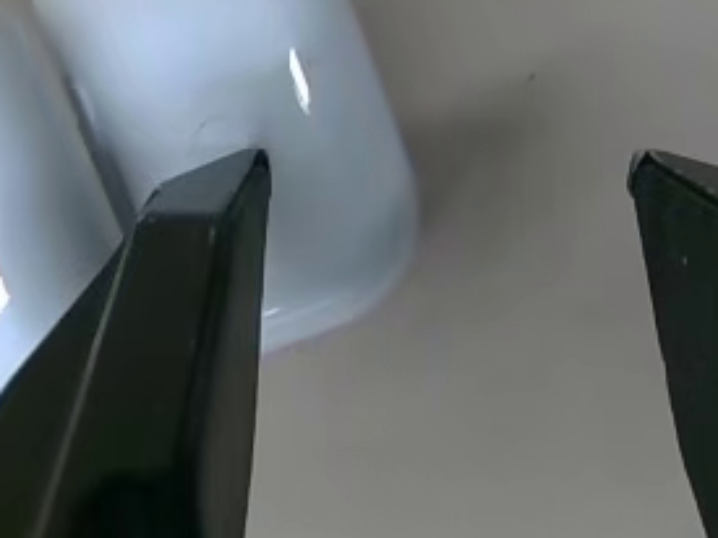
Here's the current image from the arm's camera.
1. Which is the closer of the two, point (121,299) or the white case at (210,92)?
The nearer one is point (121,299).
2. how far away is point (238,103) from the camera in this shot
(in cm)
It's about 11 cm away.
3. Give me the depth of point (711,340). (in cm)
Estimated at 9 cm.
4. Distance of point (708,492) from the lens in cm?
Approximately 9 cm.
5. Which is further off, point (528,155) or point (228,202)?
Point (528,155) is farther.
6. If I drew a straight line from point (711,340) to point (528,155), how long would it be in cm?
Looks like 4 cm.
